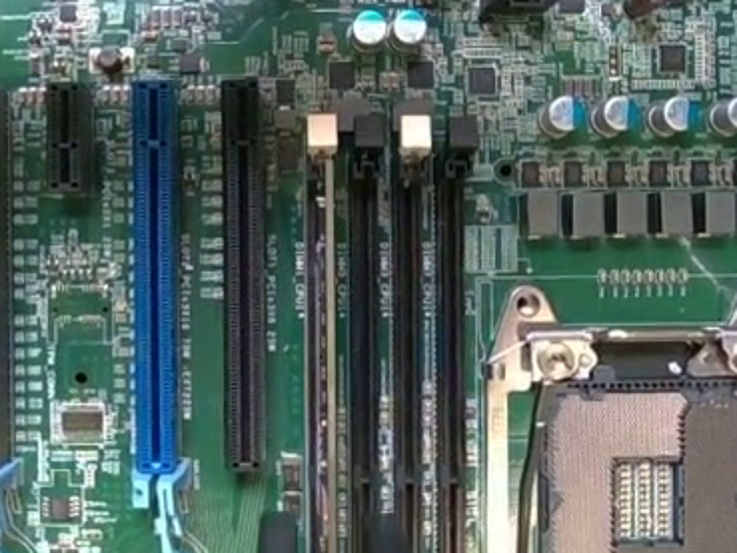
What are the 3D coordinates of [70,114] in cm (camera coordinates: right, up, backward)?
(-6.8, 3.7, -17.2)

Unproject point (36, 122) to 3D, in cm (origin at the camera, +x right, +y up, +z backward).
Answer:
(-8.0, 3.7, -18.0)

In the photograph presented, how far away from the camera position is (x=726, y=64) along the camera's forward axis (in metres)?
0.198

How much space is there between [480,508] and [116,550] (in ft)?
0.288

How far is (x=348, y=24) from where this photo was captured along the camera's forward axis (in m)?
0.188

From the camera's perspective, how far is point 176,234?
0.598ft

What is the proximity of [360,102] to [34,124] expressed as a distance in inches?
3.08

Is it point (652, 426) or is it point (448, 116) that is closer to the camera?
point (448, 116)

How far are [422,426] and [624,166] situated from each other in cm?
7.9

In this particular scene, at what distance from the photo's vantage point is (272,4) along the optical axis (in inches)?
7.32

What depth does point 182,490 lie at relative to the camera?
0.185m

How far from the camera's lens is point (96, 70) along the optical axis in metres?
0.181

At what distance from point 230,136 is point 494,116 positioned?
0.064m

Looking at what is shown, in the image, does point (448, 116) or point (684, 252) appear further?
point (684, 252)

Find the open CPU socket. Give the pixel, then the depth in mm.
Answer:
(652, 498), 199 mm

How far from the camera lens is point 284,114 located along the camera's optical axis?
186 millimetres

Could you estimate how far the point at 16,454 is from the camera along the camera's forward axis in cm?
18.2

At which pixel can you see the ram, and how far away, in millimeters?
(326, 358), 186 millimeters
